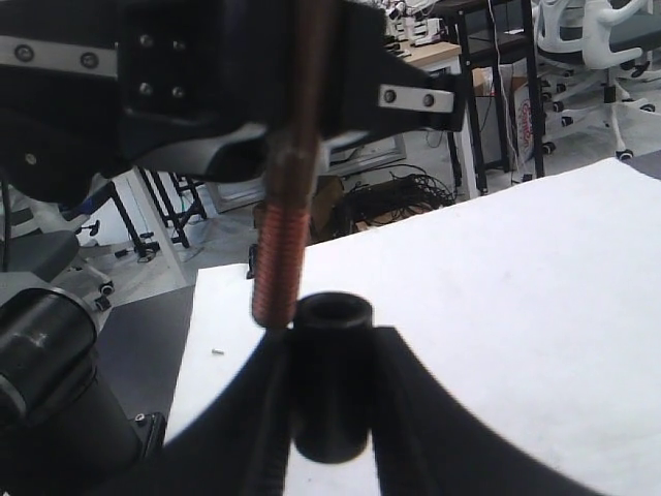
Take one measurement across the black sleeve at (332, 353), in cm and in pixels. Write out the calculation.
True size ≈ 3.7 cm
Edges: (332, 291), (332, 463)
Size in the image = 463 - 291 = 172 px
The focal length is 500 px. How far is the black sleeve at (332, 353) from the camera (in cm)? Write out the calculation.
Distance = focal length × true size / size in the image = 500 × 3.7 / 172 = 10.8 cm
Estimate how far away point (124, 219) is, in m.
2.51
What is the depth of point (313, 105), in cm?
8.3
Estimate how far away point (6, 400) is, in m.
0.34
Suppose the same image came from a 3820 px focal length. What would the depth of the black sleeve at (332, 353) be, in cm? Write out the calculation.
Distance = focal length × true size / size in the image = 3820 × 3.7 / 172 = 82.2 cm
